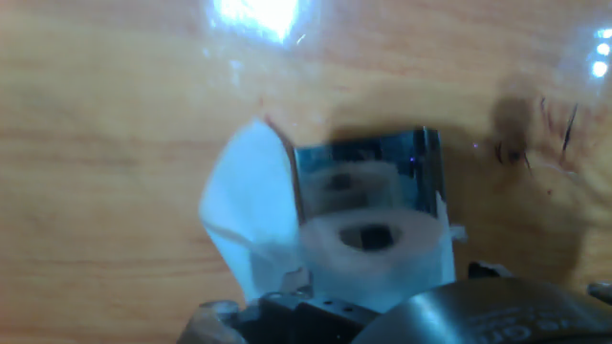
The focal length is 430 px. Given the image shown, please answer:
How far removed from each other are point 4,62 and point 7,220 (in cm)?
11.4

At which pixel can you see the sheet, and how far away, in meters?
(251, 206), 0.244 meters

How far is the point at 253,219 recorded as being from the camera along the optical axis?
0.793ft

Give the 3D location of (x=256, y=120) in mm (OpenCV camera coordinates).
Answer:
(-39, -38, 305)

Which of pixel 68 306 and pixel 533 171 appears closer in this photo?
pixel 533 171

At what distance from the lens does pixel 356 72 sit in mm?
298

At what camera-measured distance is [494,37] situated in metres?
0.294

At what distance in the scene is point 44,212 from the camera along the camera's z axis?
31.9 cm

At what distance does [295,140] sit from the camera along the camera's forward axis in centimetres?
30.9

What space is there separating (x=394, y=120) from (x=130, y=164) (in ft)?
0.627

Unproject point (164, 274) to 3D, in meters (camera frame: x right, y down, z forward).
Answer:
(-0.113, 0.077, 0.334)

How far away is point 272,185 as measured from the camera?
0.244m

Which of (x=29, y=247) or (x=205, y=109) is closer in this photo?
(x=205, y=109)

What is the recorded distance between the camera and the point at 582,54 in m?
0.298

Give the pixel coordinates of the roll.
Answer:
(368, 243)

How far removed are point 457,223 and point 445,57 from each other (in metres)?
0.122

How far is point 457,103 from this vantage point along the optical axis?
0.999 feet

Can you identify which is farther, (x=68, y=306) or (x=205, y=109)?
(x=68, y=306)

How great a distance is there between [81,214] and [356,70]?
0.739ft
